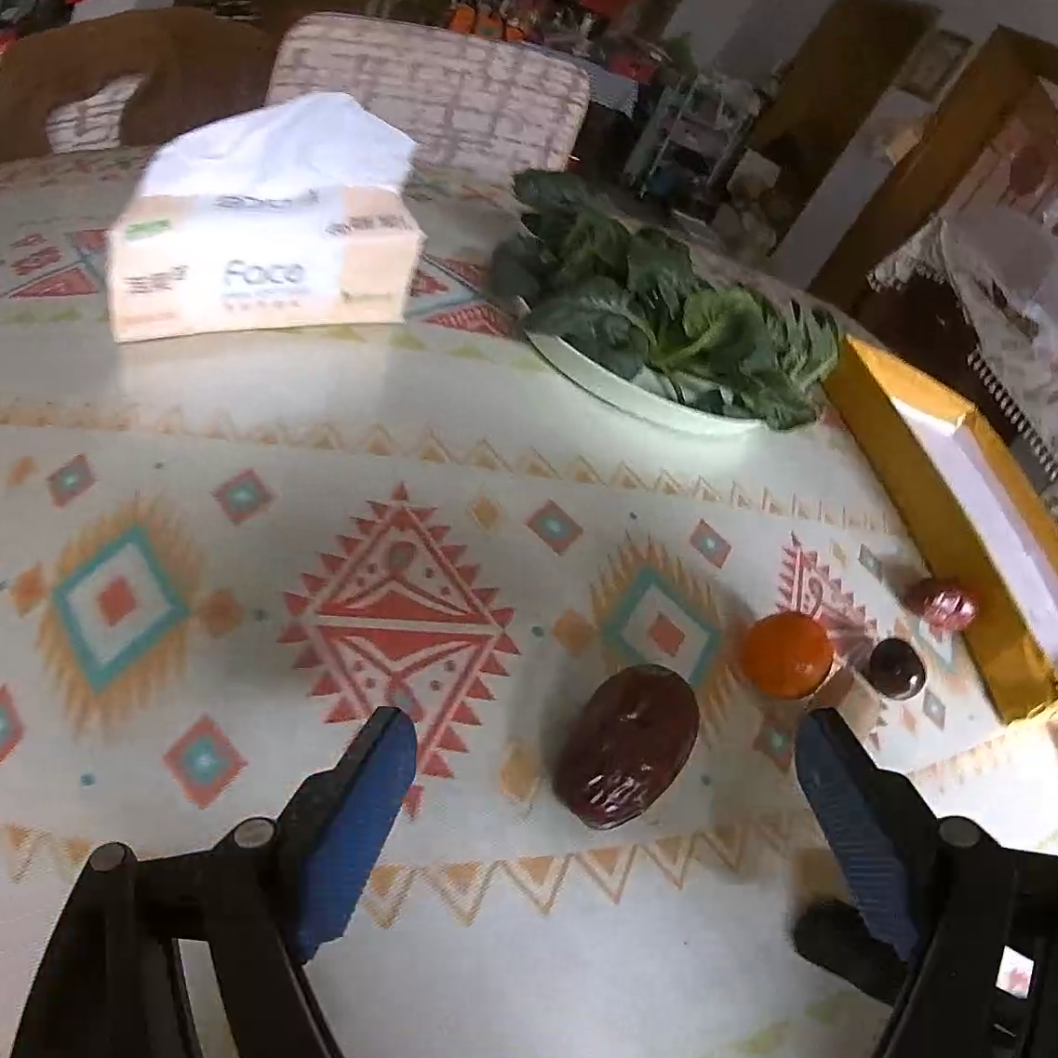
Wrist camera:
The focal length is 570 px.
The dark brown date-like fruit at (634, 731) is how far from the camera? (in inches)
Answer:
Around 5.6 in.
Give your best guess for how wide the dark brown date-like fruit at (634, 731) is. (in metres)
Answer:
My estimate is 0.031 m.
